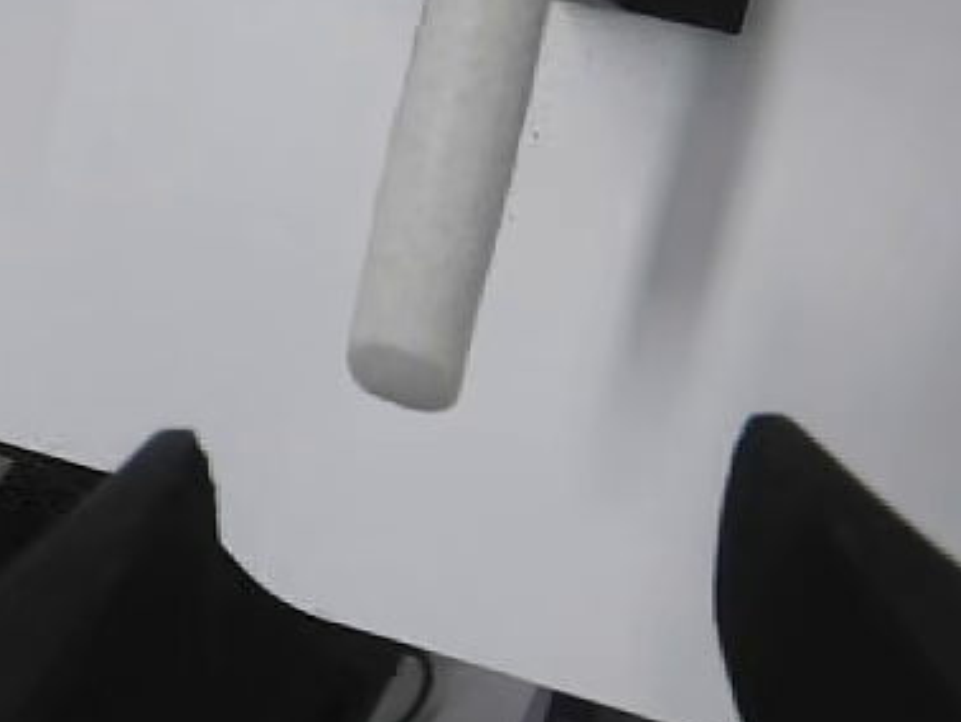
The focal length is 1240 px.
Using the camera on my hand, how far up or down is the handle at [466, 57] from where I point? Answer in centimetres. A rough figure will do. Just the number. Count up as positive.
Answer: +3
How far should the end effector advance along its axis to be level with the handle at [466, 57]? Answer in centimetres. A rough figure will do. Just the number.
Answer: 8
